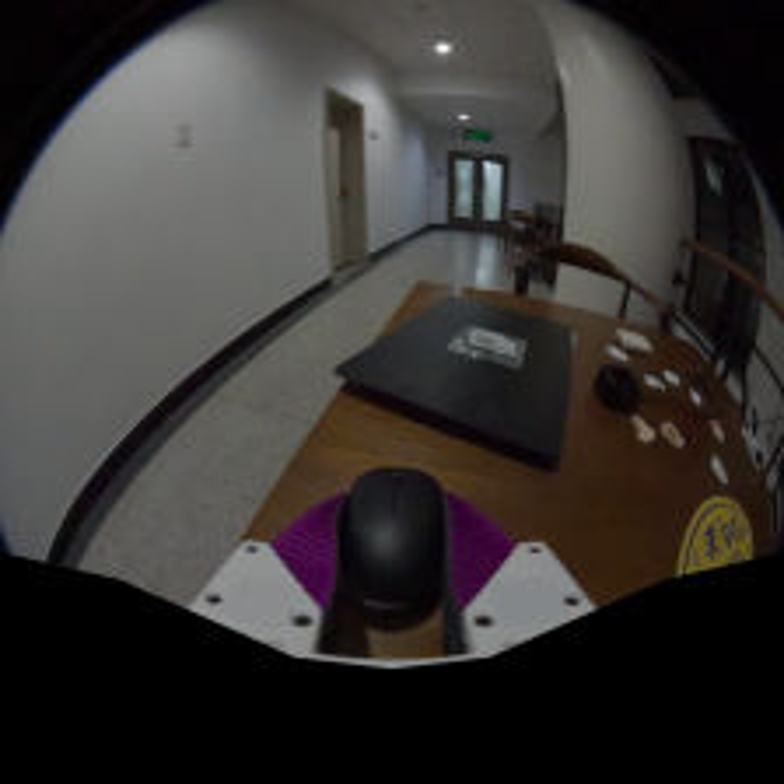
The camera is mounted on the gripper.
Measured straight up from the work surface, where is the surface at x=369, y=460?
0.0 in
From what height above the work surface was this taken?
7.2 in
